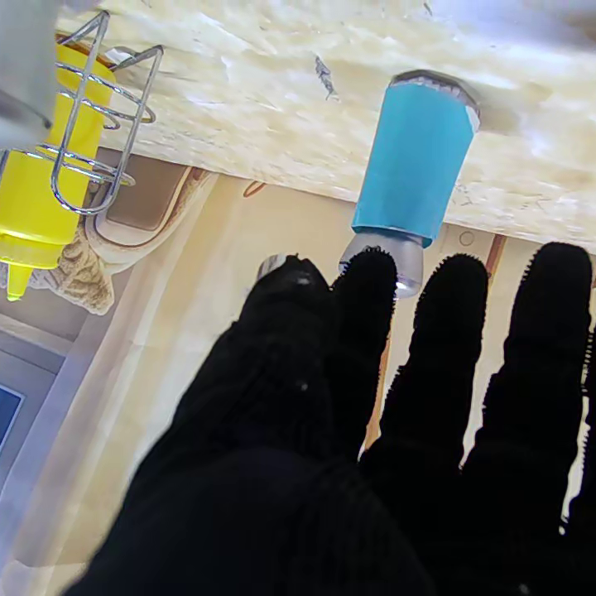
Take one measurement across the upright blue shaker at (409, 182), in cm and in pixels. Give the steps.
True span ≈ 3.8 cm
Opposite edges: (366, 167), (450, 197)
Span in the image = √((450 - 366)² + (197 - 167)²) = 89 px
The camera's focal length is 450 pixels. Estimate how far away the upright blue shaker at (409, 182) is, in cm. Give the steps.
Distance = focal length × true span / span in the image = 450 × 3.8 / 89 = 19.2 cm
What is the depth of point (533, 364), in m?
0.12
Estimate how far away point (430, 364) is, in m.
0.12
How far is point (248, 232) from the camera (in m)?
0.50
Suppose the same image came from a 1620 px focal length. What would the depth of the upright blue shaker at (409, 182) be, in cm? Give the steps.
Distance = focal length × true span / span in the image = 1620 × 3.8 / 89 = 69.2 cm
